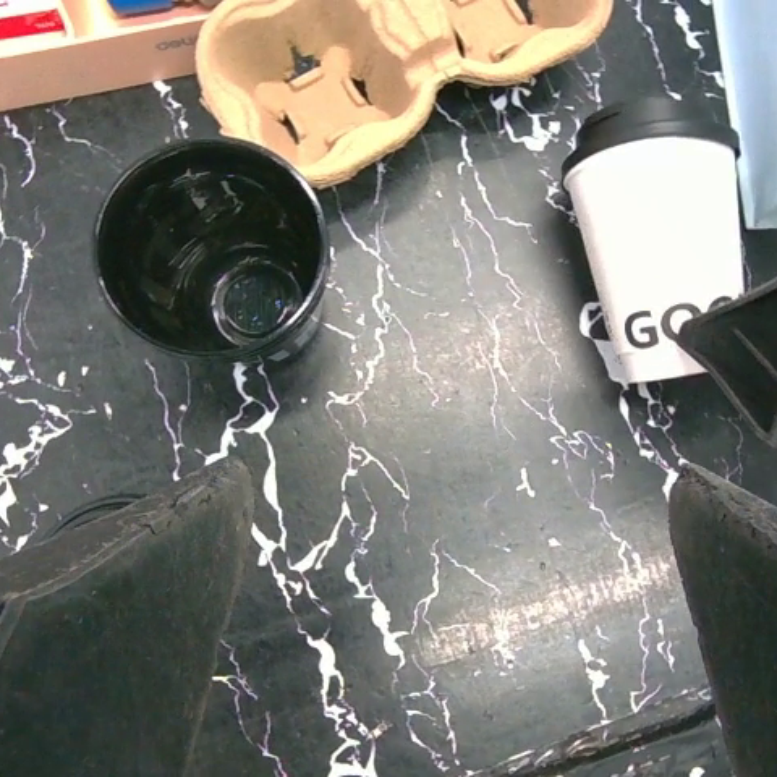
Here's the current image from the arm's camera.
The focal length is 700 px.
Using screen coordinates where y increases downward, is the dy needed to move a cursor from the round black lid to the dark cup negative or positive? Answer: positive
Which side edge of the image, left or right, would the dark cup reach first if pushed sideways along the shortest route out? Answer: left
If the robot clears objects from right to left in the image, which does it pick first, the dark cup or the round black lid? Answer: the round black lid
With y measured upward from the image's bottom edge, which of the dark cup or the round black lid comes first when sorting by y ascending? Answer: the dark cup
